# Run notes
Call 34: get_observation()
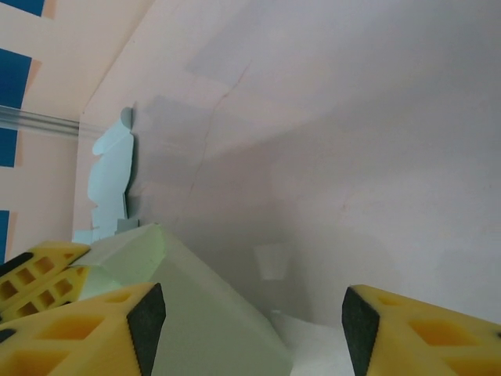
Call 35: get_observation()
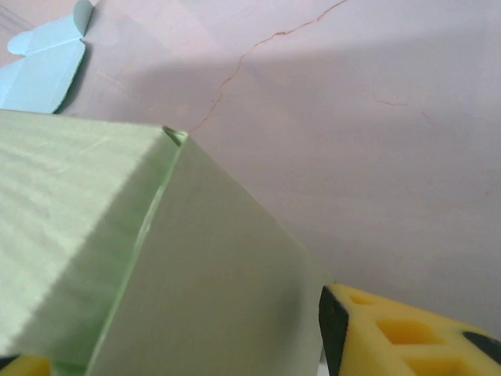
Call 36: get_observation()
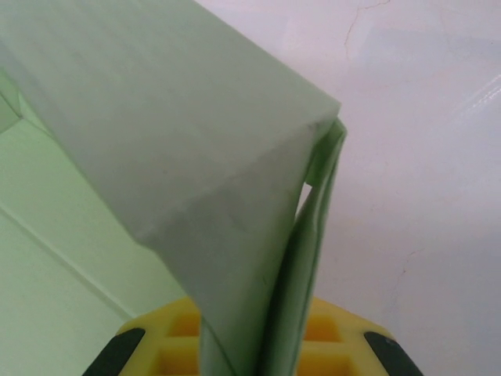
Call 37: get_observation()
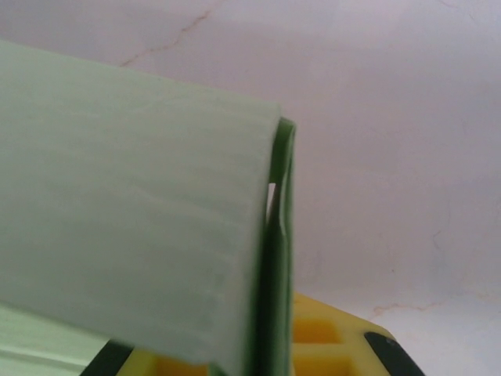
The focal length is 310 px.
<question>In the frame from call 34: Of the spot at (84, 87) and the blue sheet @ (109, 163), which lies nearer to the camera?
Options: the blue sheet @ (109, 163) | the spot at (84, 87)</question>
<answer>the blue sheet @ (109, 163)</answer>
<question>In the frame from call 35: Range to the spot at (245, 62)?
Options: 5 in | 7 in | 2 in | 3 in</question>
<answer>7 in</answer>
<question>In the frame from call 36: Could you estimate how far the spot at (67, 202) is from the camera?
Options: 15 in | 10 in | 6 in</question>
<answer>6 in</answer>
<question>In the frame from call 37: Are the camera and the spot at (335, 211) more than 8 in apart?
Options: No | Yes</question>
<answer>No</answer>
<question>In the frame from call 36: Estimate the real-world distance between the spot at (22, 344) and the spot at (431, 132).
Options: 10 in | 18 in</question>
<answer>10 in</answer>
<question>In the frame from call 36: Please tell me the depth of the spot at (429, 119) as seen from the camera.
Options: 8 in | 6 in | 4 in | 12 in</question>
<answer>8 in</answer>
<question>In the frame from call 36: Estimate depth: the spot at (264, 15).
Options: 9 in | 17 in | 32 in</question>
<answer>9 in</answer>
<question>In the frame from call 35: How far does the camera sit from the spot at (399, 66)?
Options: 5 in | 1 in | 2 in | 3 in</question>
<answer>5 in</answer>
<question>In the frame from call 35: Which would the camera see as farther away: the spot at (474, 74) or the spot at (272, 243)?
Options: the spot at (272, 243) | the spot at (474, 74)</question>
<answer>the spot at (474, 74)</answer>
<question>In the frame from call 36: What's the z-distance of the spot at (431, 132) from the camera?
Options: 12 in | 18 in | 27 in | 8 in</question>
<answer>8 in</answer>
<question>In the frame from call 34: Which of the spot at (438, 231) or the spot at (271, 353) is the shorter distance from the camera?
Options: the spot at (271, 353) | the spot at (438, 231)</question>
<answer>the spot at (438, 231)</answer>
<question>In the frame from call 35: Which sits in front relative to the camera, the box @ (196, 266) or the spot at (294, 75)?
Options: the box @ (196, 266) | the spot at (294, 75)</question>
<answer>the box @ (196, 266)</answer>
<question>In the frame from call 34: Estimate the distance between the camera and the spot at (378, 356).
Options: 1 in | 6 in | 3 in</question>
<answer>3 in</answer>
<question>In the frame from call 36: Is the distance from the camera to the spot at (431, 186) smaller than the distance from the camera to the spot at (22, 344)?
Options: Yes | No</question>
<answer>No</answer>
